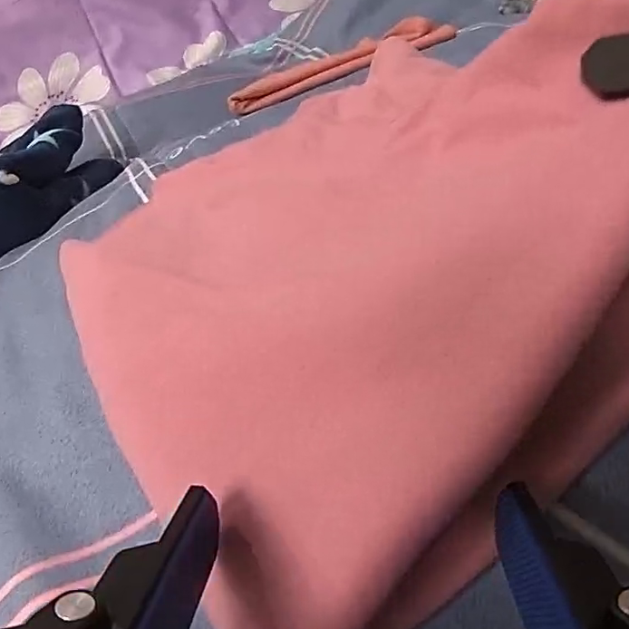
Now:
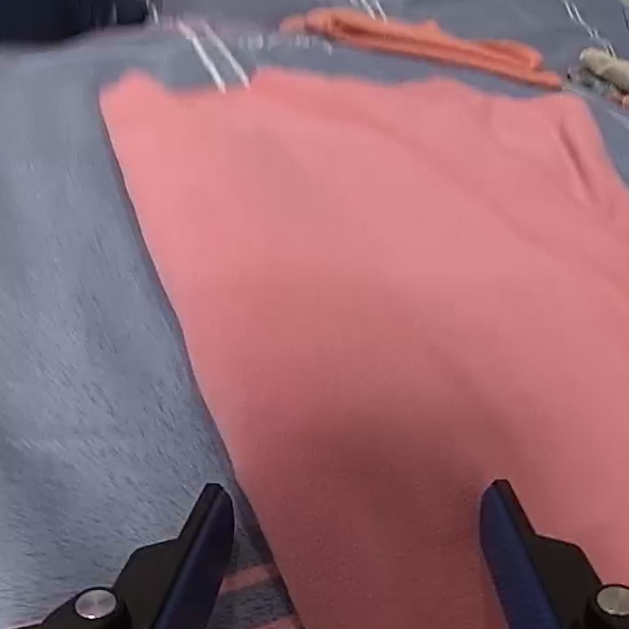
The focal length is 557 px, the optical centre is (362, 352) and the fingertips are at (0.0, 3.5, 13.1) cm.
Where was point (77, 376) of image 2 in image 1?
[64, 436]
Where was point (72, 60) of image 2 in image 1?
[51, 239]
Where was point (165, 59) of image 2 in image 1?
[110, 203]
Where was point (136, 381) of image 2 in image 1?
[90, 427]
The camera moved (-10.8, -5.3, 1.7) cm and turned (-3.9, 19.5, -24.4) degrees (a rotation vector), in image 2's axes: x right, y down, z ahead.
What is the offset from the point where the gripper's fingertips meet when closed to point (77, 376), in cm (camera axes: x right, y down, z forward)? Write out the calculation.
In image 1: (64, 436)
Lens distortion: too large to triangulate
Estimated depth ≈ 12.9 cm
Right of the camera ≈ -7.3 cm
Down from the camera ≈ 0.6 cm
From the fingertips = (right, down, depth) - fingertips = (-7.3, 0.6, 12.9) - (0.0, 3.5, 13.1) = (-7.3, -2.9, -0.2) cm
Is that point where the fingertips would close? no
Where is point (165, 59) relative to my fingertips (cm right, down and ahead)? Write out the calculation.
In image 1: (110, 203)
Lens distortion: significant, but it mostly cancels in the depth
Corrected for the turn = (110, 203) rotated by (3.9, -19.5, 24.4) degrees = (-50, -40)
Parallax in x = -50 - 165 = -215 px
Pixels from centre = -50 - 362 = -412 px
Depth = (focal length × move right - pixels from centre × move ahead) / parallax = (557 × (-10.8) - (-412) × 1.7) / (-215) = (-6015.6 - (-700.4)) / (-215) = -5315.2 / (-215) = 24.7 cm
Right of the camera ≈ -10.2 cm
Down from the camera ≈ -15.2 cm
From the fingertips = (right, down, depth) - fingertips = (-10.2, -15.2, 24.7) - (0.0, 3.5, 13.1) = (-10.2, -18.7, 11.6) cm
Is that point where the fingertips would close? no
